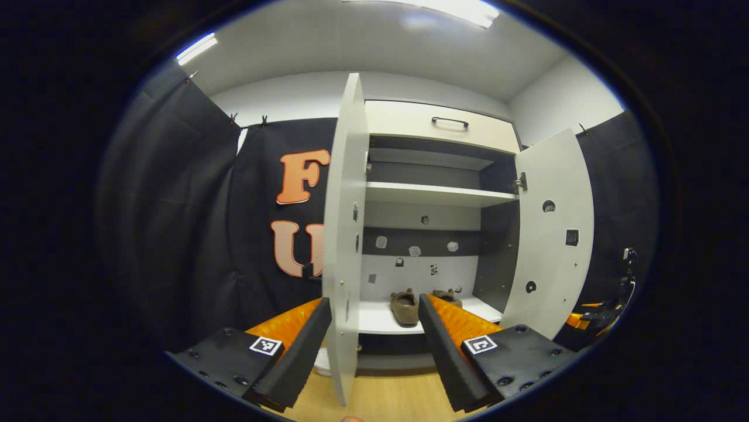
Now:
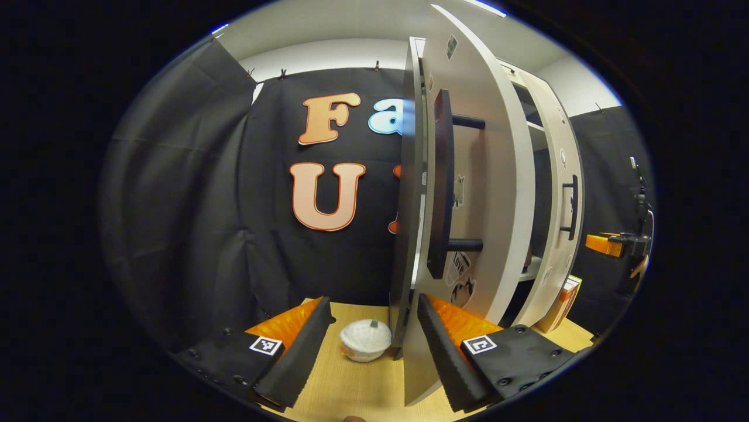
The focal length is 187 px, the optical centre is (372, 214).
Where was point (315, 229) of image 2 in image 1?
[293, 276]
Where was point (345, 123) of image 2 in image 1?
[316, 184]
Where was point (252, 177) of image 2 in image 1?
[240, 227]
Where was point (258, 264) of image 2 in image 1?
[248, 298]
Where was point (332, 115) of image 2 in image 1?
[304, 175]
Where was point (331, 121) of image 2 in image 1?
[304, 181]
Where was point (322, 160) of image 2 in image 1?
[296, 220]
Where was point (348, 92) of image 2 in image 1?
[320, 148]
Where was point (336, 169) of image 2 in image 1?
[308, 228]
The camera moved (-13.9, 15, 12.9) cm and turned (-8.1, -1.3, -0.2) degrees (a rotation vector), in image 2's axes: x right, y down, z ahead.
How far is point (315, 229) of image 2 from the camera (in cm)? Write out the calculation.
In image 1: (293, 276)
Lens distortion: too large to triangulate
Depth by eye ≈ 75.8 cm
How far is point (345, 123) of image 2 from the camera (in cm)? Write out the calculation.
In image 1: (316, 184)
Lens distortion: too large to triangulate
Depth by eye ≈ 72.5 cm
